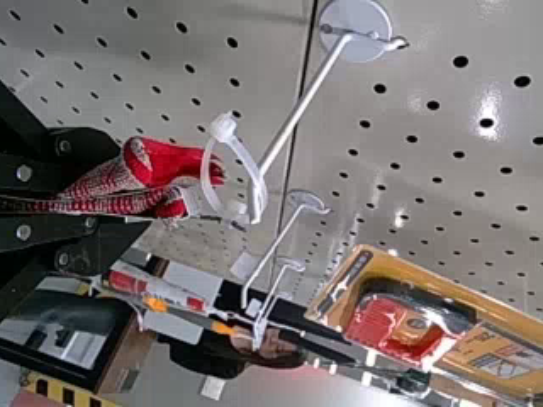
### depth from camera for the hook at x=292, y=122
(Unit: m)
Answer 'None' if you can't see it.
~0.147 m

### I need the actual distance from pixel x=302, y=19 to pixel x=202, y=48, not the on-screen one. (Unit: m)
~0.066 m

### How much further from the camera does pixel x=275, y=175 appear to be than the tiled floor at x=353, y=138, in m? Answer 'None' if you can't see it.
None

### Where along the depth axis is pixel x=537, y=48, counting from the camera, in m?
~0.143 m

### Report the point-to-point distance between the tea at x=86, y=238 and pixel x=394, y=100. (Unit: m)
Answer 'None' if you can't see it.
None

